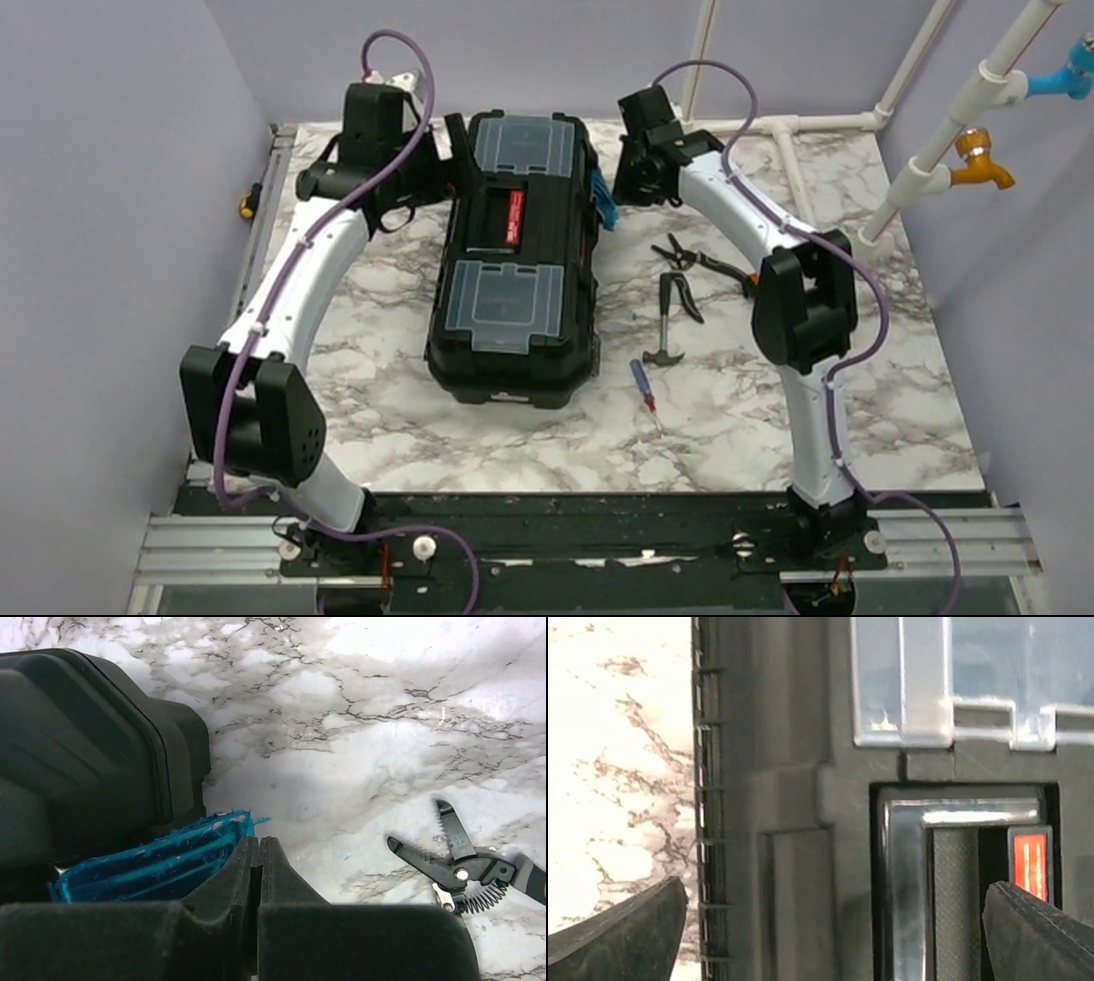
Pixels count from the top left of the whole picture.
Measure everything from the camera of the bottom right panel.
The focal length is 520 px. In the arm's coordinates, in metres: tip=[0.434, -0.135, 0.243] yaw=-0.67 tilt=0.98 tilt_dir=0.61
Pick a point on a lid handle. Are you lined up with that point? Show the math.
Lid handle: pixel (969, 956)
Spot straight below the gripper: (805, 888)
Gap right in the picture ≈ 0.065 m
Gap up in the picture ≈ -0.027 m
Picture right, in the arm's axes = (cos(yaw), sin(yaw)) = (cos(-0.67), sin(-0.67)) = (0.784, -0.621)
Picture up, in the arm's axes = (-sin(yaw), cos(yaw)) = (0.621, 0.784)
Move = gap right × picture right + gap up × picture up = 0.065 × (0.784, -0.621) + (-0.027) × (0.621, 0.784) = (0.034, -0.062) m
Target = tip + move = (0.434, -0.135) + (0.034, -0.062) = (0.468, -0.197) m
Distance to move = √(0.034² + (-0.062)²) = 0.071 m
Lined up (within 0.02 m)? 0.071 ≥ 0.02, so no
